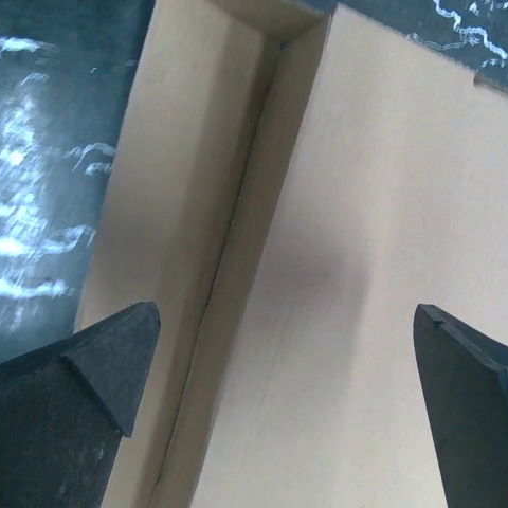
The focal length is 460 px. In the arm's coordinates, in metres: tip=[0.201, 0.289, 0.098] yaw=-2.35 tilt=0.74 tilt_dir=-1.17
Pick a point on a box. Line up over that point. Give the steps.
Box: pixel (428, 201)
Where the gripper would land: (267, 297)
Error right in the picture ~ 0.065 m
Error up in the picture ~ 0.033 m
Picture right, in the arm's axes = (cos(yaw), sin(yaw)) = (cos(-2.35), sin(-2.35)) = (-0.703, -0.711)
Picture up, in the arm's axes = (-sin(yaw), cos(yaw)) = (0.711, -0.703)
Move = error right * picture right + error up * picture up = 0.065 * (-0.703, -0.711) + 0.033 * (0.711, -0.703) = (-0.022, -0.069) m
New position = tip + move = (0.201, 0.289) + (-0.022, -0.069) = (0.179, 0.220) m
Length of the move = sqrt((-0.022)**2 + (-0.069)**2) = 0.072 m
Lined up to begin with (within 0.02 m)? 0.072 >= 0.02, so no
